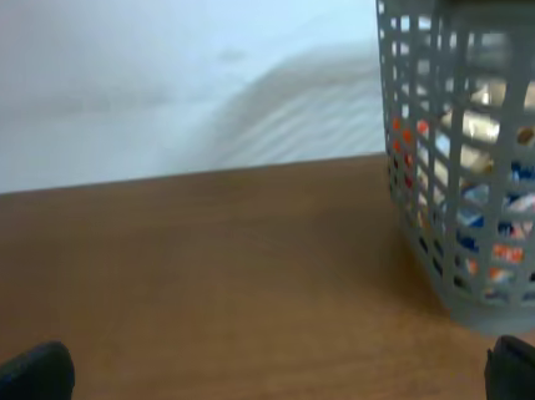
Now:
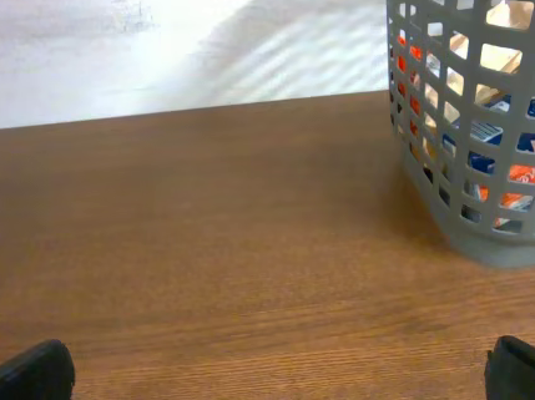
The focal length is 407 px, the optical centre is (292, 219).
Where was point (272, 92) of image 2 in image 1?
[279, 156]
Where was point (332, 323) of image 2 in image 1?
[336, 387]
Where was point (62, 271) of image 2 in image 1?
[86, 333]
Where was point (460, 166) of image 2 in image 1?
[450, 242]
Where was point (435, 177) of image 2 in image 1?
[429, 248]
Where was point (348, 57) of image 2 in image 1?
[349, 125]
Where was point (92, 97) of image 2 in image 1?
[113, 162]
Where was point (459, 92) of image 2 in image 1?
[445, 182]
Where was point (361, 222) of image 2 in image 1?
[362, 286]
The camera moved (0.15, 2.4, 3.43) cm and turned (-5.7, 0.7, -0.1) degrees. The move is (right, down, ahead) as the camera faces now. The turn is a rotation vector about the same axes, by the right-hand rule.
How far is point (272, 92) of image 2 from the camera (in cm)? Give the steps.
In image 1: (279, 156)
Lens distortion: small
With the camera's turn undone = (279, 156) rotated by (5.7, -0.7, 0.1) degrees = (274, 114)
Disparity in y = 114 - 92 = 22 px
Pixels from centre = 114 - 219 = -105 px
Depth = (focal length * move down - pixels from centre * move ahead) / disparity = (407 * 2.4 - (-105) * 3.43) / 22 = (976.8 - (-360.15)) / 22 = 1336.95 / 22 = 60.8 cm
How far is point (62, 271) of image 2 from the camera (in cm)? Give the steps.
In image 1: (86, 333)
Lens distortion: small
With the camera's turn undone = (86, 333) rotated by (5.7, -0.7, 0.1) degrees = (84, 291)
Disparity in x = 84 - 62 = 22 px
Pixels from centre = 84 - 292 = -208 px
Depth = (focal length * move right - pixels from centre * move ahead) / disparity = (407 * 0.15 - (-208) * 3.43) / 22 = (61.05 - (-713.44)) / 22 = 774.49 / 22 = 35.2 cm
